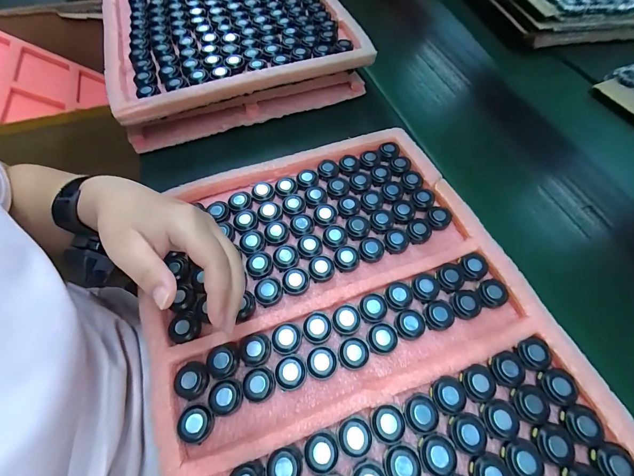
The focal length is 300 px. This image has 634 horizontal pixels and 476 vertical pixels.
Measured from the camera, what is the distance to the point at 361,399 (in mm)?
264

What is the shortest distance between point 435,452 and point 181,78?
1.743 ft

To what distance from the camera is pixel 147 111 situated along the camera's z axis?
15.79 inches

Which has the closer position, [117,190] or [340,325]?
[117,190]

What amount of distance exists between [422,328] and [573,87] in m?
0.600

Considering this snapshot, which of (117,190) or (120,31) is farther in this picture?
(120,31)

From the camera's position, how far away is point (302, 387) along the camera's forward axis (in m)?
0.280

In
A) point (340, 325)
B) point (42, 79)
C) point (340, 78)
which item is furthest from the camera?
point (42, 79)

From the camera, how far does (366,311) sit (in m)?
0.302

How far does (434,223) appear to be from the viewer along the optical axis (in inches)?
14.04

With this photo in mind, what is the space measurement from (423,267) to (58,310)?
320mm

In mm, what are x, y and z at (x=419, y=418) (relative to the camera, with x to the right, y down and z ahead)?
(87, 154, 255)

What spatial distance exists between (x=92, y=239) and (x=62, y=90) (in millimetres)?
774

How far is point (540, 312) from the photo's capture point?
294mm

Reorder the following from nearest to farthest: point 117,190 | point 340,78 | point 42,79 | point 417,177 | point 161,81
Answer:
point 117,190 < point 417,177 < point 161,81 < point 340,78 < point 42,79

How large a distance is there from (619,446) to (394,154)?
1.179ft

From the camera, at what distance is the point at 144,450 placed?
10.87 inches

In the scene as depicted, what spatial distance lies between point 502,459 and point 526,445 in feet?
0.082

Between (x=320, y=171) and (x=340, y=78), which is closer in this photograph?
(x=320, y=171)

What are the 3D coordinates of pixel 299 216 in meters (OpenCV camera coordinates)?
(-0.022, -0.026, 0.363)

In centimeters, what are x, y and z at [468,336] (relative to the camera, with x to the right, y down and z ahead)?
(15.2, 9.9, 29.8)

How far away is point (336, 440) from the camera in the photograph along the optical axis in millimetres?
253

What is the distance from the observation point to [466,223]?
14.01 inches
